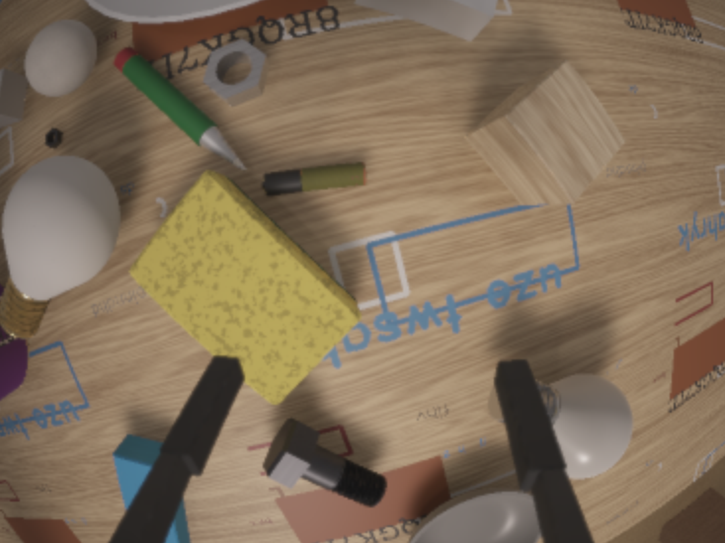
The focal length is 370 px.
What's the depth of the block near (548,139) in this frame? No need to be exact. Spell it out.
=> Thirteen centimetres.
What's the depth of the sponge near (243,287) in this frame? No need to be exact. Spell it out.
=> Fourteen centimetres.
What's the depth of the nut near (232,60) in this frame? No need to be exact. Spell it out.
=> Fifteen centimetres.
What's the depth of the battery near (315,178) in this frame? No need to be exact. Spell it out.
=> Fifteen centimetres.
What's the depth of the marker near (174,103) in this frame? No need to be exact. Spell it out.
=> Fourteen centimetres.
What's the depth of the bolt near (321,468) in this frame? No need to be exact. Spell it out.
=> Sixteen centimetres.
i need the depth for the surface at (226,14)
No need to be exact. Spell it out.
=> Fifteen centimetres.
Is the bulb near (583,421) out past 9.3 centimetres from the camera? True or false?
=> True.
